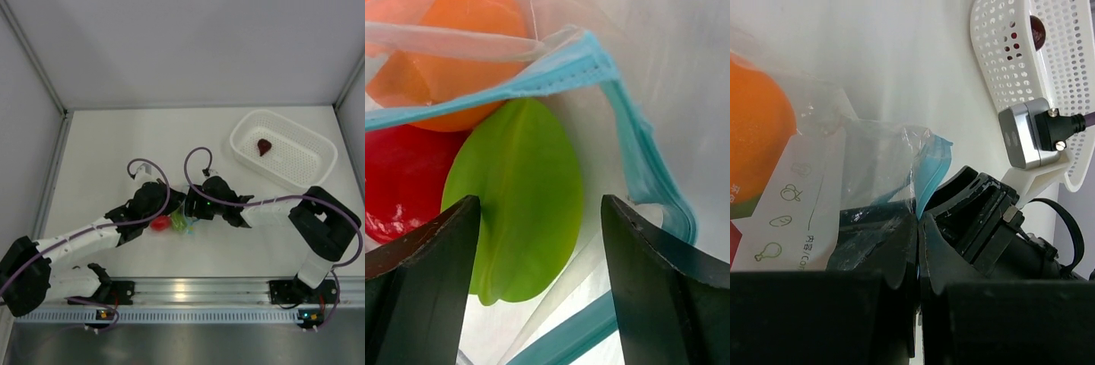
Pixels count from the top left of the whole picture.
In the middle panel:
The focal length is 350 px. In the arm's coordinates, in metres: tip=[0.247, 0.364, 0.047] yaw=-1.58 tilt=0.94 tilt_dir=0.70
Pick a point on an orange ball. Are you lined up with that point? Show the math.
Orange ball: at (442, 35)
Spot straight below the gripper: (539, 201)
Error right in the image ≈ -0.030 m
Error up in the image ≈ 0.068 m
Image right, in the arm's axes = (cos(yaw), sin(yaw)) = (cos(-1.58), sin(-1.58)) = (-0.009, -1.000)
Image up, in the arm's axes = (-sin(yaw), cos(yaw)) = (1.000, -0.009)
Move = error right × image right + error up × image up = -0.030 × (-0.009, -1.000) + 0.068 × (1.000, -0.009) = (0.068, 0.029) m
Target = tip + move = (0.247, 0.364) + (0.068, 0.029) = (0.315, 0.393) m
Distance to move = √(0.068² + 0.029²) = 0.074 m
Lined up (within 0.02 m)? 0.074 ≥ 0.02, so no
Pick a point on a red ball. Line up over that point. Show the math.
Red ball: at (397, 178)
Spot straight below the gripper: (539, 201)
Error right in the image ≈ -0.052 m
Error up in the image ≈ 0.009 m
Image right, in the arm's axes = (cos(yaw), sin(yaw)) = (cos(-1.58), sin(-1.58)) = (-0.009, -1.000)
Image up, in the arm's axes = (-sin(yaw), cos(yaw)) = (1.000, -0.009)
Move = error right × image right + error up × image up = -0.052 × (-0.009, -1.000) + 0.009 × (1.000, -0.009) = (0.009, 0.052) m
Target = tip + move = (0.247, 0.364) + (0.009, 0.052) = (0.256, 0.416) m
Distance to move = √(0.009² + 0.052²) = 0.053 m
Lined up to begin with (within 0.02 m)? 0.053 ≥ 0.02, so no
